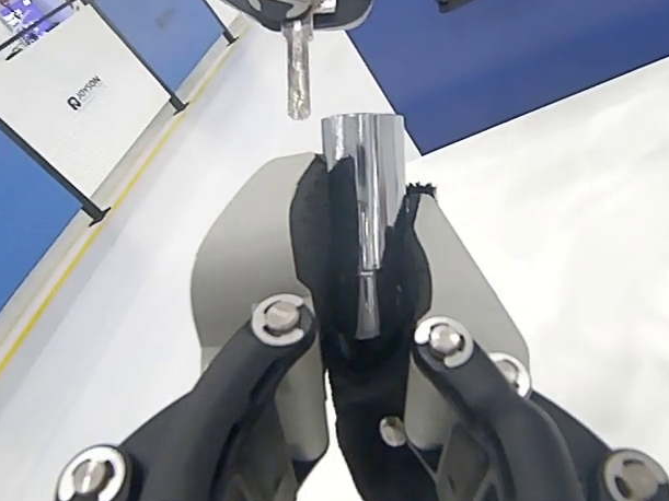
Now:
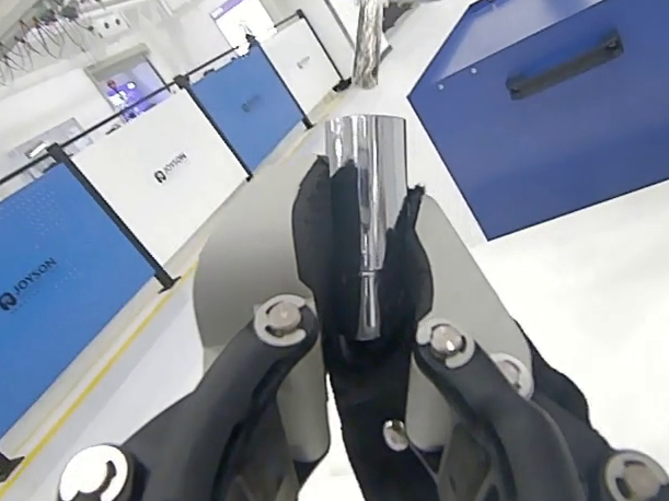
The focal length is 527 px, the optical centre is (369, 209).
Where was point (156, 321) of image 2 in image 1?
[89, 255]
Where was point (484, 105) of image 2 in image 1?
[413, 18]
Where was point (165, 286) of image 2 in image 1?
[95, 218]
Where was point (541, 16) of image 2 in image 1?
out of view
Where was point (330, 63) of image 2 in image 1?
out of view
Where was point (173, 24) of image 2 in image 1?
out of view
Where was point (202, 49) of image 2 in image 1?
out of view
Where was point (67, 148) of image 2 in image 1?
out of view
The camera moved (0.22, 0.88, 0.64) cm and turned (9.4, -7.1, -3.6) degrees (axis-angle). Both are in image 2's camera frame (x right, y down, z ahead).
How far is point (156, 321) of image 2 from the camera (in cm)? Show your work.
In image 1: (89, 255)
Lens distortion: small
With the camera's turn undone = (89, 255) rotated by (-9.4, 7.1, 3.6) degrees = (157, 324)
Shift in y = 324 - 321 = 3 px, too small to triangulate
Estimated depth ≈ 313.3 cm
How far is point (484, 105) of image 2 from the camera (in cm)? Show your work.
In image 1: (413, 18)
Lens distortion: small
With the camera's turn undone = (413, 18) rotated by (-9.4, 7.1, 3.6) degrees = (486, 114)
Shift in y = 114 - 105 = 9 px, too small to triangulate
Estimated depth ≈ 70.2 cm
